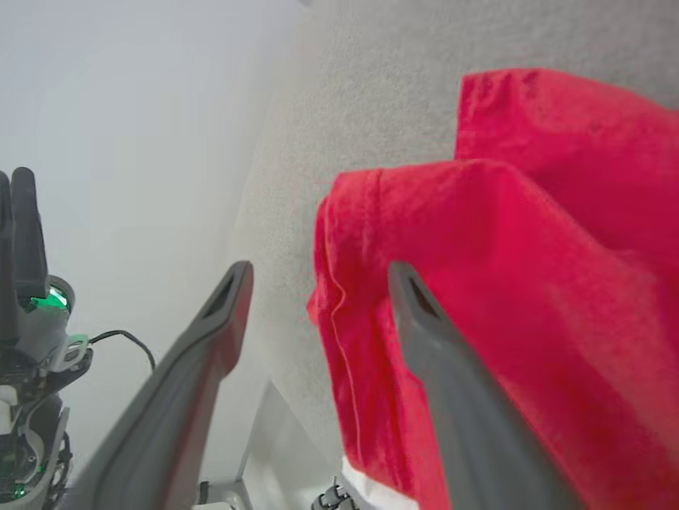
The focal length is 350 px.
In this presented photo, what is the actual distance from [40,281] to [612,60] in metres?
0.335

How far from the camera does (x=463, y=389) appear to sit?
0.232ft

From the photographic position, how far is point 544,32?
0.532ft

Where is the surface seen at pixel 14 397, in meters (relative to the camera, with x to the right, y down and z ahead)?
(-0.174, 0.077, 0.169)

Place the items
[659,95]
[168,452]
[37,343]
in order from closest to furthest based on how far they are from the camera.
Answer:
[168,452], [659,95], [37,343]

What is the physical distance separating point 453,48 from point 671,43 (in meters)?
0.108

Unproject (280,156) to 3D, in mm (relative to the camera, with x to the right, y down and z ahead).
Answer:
(-62, -104, 357)

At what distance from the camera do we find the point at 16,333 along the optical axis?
17.7 cm

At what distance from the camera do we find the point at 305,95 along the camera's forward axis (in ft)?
1.153

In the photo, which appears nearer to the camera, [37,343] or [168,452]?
[168,452]

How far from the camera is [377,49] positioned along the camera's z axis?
271 millimetres

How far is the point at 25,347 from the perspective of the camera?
0.604 ft

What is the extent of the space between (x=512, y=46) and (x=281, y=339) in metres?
0.249

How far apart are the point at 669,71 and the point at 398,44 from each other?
172 mm

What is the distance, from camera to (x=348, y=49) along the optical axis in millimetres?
309

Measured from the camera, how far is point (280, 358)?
285 millimetres

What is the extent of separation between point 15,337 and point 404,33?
1.034 feet

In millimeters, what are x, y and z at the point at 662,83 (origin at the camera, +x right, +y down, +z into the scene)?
(113, -60, 122)

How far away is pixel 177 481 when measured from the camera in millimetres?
56

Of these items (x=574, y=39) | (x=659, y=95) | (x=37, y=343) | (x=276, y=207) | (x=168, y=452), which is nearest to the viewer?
(x=168, y=452)

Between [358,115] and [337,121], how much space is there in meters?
0.029

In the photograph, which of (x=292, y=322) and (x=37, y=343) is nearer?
(x=37, y=343)

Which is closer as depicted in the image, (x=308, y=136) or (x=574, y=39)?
(x=574, y=39)
